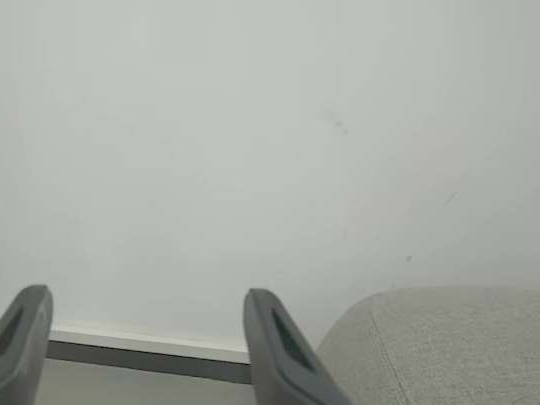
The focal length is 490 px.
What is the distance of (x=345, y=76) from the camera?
649 mm

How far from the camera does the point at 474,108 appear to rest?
671 mm

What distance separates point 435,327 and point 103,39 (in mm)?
496

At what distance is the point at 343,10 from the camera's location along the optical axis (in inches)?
24.54

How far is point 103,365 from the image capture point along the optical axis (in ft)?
2.548

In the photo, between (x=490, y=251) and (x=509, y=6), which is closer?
(x=509, y=6)

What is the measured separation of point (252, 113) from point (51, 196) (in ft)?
1.012

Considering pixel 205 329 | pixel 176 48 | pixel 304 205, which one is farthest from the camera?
pixel 205 329

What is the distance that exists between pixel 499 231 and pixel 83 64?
1.934 ft

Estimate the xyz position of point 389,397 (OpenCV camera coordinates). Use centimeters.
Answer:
(8.5, 13.9, 36.1)

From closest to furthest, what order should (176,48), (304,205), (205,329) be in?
1. (176,48)
2. (304,205)
3. (205,329)

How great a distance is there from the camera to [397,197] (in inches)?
27.77

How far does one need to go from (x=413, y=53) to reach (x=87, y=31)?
0.391 m

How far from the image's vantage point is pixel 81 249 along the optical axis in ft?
2.316

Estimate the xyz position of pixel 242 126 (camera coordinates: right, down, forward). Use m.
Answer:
(-0.038, -0.097, 0.662)

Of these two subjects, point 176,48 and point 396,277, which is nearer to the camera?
point 176,48

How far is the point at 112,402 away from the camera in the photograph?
27.91 inches

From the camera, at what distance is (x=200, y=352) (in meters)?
0.766

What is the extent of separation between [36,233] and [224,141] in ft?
1.038

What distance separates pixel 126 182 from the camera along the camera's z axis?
67.7cm

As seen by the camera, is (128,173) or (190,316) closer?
(128,173)

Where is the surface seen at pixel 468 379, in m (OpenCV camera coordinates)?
(0.132, 0.120, 0.352)

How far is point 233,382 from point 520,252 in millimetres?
454
